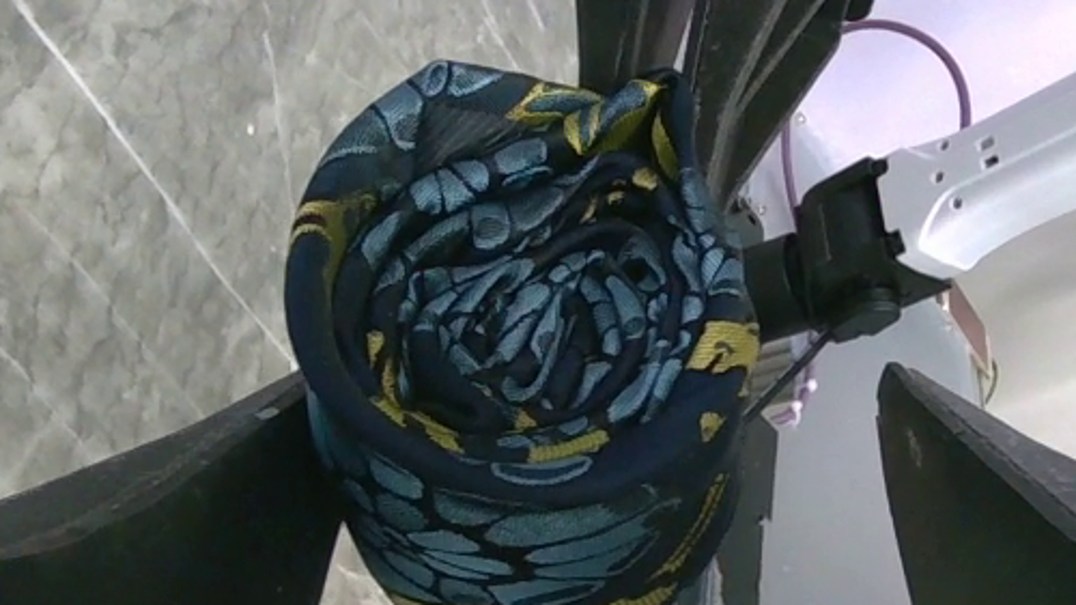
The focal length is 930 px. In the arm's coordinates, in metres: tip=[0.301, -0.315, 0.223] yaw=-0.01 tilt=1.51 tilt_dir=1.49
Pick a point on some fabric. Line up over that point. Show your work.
Fabric: pixel (521, 315)
Going straight down, the gripper lands at: (52, 588)
Gap right in the picture ≈ -0.025 m, ignoring height (the point only appears right of the landing spot because of the viewpoint)
Gap up in the picture ≈ -0.001 m
Picture right, in the arm's axes = (cos(yaw), sin(yaw)) = (cos(-0.01), sin(-0.01)) = (1.000, -0.010)
Picture up, in the arm's axes = (-sin(yaw), cos(yaw)) = (0.010, 1.000)
Move = gap right × picture right + gap up × picture up = -0.025 × (1.000, -0.010) + (-0.001) × (0.010, 1.000) = (-0.025, -0.001) m
Goal = tip + move = (0.301, -0.315) + (-0.025, -0.001) = (0.276, -0.316) m
Distance to move = √((-0.025)² + (-0.001)²) = 0.025 m
Lined up already (within 0.02 m)? 0.025 ≥ 0.02, so no
